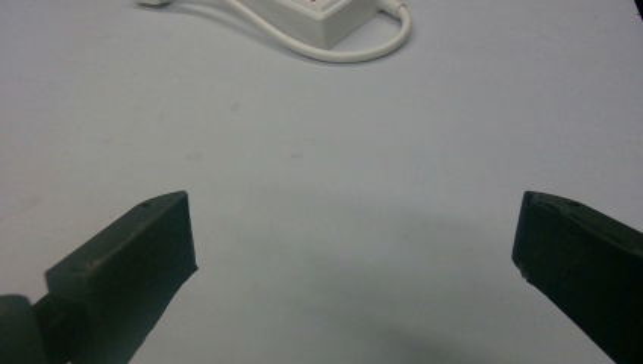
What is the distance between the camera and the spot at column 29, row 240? approximately 16.5 centimeters
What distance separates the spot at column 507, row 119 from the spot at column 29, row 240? approximately 26.0 centimeters
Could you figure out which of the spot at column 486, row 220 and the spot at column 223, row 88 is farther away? the spot at column 223, row 88
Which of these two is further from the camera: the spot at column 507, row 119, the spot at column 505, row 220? the spot at column 507, row 119
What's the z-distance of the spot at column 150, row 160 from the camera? approximately 18.9 centimeters
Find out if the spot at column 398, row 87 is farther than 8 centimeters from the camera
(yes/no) yes
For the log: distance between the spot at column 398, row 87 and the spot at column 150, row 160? approximately 15.4 centimeters
